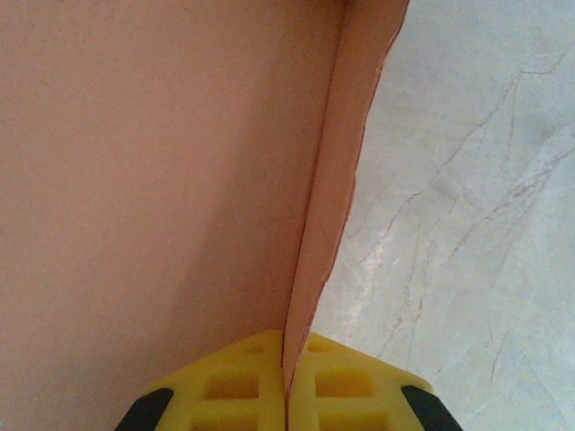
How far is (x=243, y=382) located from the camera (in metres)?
0.071

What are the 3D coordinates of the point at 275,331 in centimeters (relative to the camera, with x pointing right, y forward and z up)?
(-0.2, 8.8, -2.9)

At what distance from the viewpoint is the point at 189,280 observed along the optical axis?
0.307 feet

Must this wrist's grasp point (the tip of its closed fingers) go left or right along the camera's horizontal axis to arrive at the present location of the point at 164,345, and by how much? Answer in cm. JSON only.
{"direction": "left", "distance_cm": 3.1}

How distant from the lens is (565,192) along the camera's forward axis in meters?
0.137

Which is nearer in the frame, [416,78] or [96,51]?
[96,51]

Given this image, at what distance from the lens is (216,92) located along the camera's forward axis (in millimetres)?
102

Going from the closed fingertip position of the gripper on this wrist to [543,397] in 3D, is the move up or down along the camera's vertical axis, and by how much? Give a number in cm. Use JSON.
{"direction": "down", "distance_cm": 2.8}

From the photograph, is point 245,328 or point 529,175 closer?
point 245,328

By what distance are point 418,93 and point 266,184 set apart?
65 mm

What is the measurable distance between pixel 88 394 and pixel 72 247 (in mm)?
36

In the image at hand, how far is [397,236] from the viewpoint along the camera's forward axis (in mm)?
113

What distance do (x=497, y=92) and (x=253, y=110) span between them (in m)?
0.097

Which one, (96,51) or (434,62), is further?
(434,62)

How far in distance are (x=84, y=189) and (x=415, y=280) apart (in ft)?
0.328

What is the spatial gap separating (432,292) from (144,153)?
9.7 centimetres

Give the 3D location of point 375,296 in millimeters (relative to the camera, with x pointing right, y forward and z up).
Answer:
(29, 108, -25)

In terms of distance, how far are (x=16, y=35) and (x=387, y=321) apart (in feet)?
0.422

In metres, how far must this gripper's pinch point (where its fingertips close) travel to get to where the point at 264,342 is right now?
0.013

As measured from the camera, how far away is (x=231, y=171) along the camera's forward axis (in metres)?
0.100

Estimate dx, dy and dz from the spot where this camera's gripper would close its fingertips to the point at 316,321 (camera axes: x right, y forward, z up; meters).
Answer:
(0.009, 0.009, 0.005)

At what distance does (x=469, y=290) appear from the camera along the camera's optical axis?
11.8 centimetres

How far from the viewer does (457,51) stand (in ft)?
0.429

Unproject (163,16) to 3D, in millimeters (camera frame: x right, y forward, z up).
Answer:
(-34, 101, 58)

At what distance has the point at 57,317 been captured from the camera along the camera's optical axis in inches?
3.30
